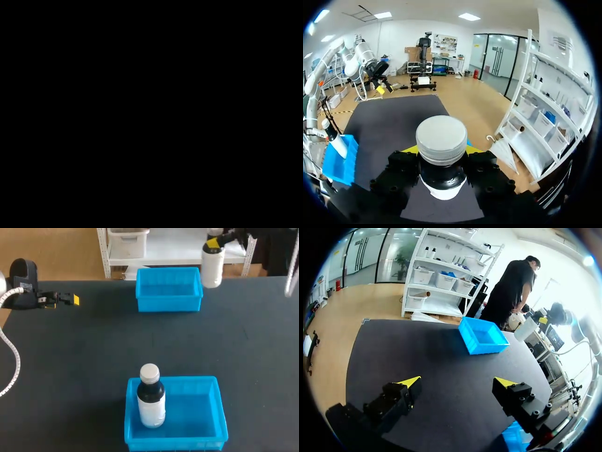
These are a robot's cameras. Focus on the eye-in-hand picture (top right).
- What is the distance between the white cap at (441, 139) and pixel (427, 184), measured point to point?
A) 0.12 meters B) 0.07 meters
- B)
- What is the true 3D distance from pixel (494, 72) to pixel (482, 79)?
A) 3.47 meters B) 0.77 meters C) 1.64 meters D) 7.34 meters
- B)
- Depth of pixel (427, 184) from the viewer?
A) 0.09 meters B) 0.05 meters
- A)
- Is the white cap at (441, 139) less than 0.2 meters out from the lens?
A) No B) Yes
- B)
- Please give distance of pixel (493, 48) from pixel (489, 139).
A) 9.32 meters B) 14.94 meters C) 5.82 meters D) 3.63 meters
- D)
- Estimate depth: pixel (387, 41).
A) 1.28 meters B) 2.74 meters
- B)
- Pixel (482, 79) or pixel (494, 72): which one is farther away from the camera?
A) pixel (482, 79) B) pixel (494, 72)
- A)
